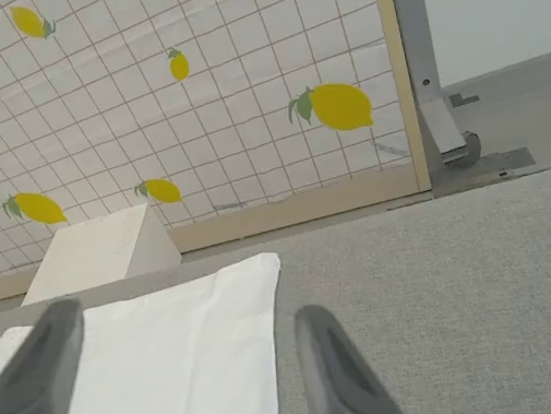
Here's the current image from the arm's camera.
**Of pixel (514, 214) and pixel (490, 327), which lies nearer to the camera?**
pixel (490, 327)

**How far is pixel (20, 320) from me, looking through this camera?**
roughly 0.456 m

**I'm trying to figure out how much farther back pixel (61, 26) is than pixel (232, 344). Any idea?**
roughly 0.433 m

